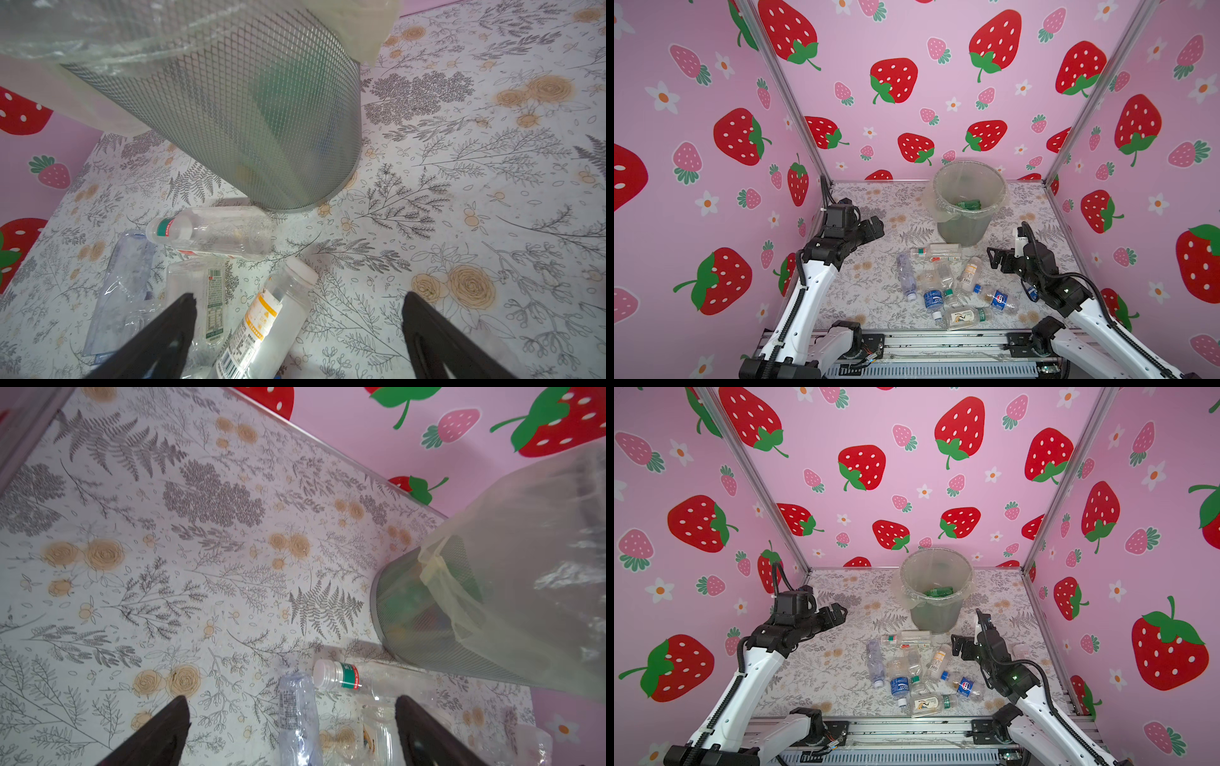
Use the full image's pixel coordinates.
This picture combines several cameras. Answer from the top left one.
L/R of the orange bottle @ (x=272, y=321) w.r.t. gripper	left
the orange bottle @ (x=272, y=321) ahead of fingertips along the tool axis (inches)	2.8
